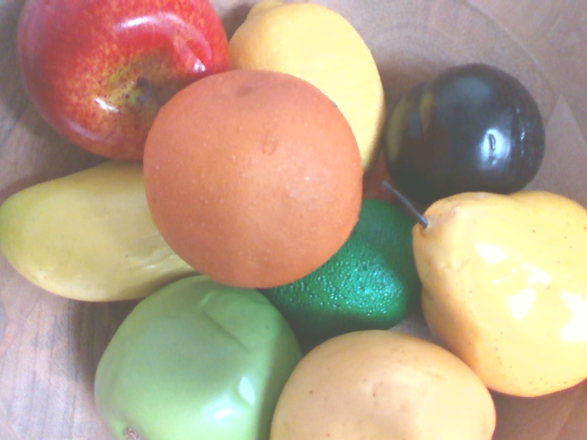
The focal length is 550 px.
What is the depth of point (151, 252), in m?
0.221
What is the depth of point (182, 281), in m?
0.224
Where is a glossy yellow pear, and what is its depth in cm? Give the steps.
Pixel: (510, 292)
Edge pixels: (499, 195), (499, 391)
Apparent size = 391 - 195 = 196 px
Physical size ≈ 7.3 cm
Depth = focal length * physical size / apparent size = 550 * 7.3 / 196 = 20.5 cm
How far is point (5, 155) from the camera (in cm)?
23.5
